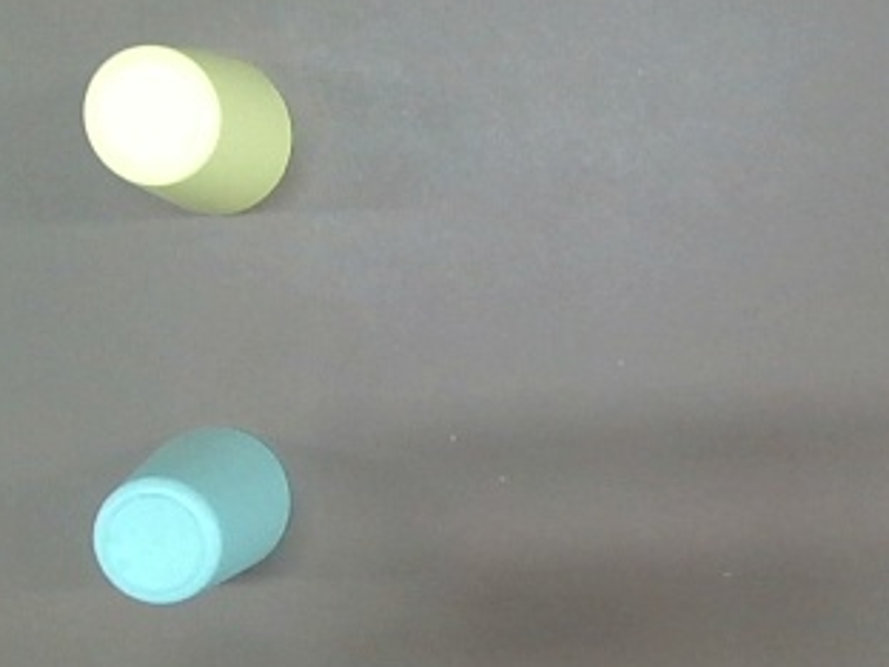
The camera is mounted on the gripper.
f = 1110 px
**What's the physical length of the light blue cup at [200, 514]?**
0.098 metres

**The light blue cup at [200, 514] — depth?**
0.473 metres

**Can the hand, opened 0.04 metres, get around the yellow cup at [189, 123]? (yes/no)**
no

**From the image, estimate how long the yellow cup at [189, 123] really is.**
0.095 metres

